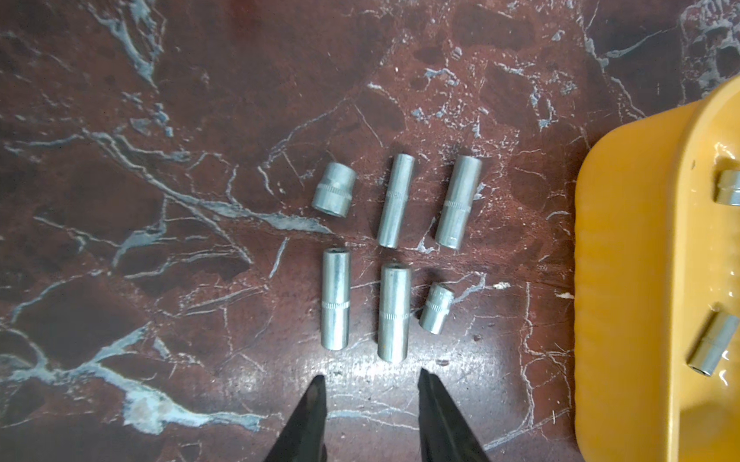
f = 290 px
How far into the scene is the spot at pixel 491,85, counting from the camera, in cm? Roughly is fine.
about 17 centimeters
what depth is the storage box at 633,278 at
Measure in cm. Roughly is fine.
about 14 centimeters
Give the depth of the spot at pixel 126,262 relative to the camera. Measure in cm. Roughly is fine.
about 14 centimeters
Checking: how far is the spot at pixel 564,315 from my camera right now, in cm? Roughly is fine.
about 19 centimeters
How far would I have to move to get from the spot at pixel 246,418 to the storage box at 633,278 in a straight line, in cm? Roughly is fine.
about 21 centimeters
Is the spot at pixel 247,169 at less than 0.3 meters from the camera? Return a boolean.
true
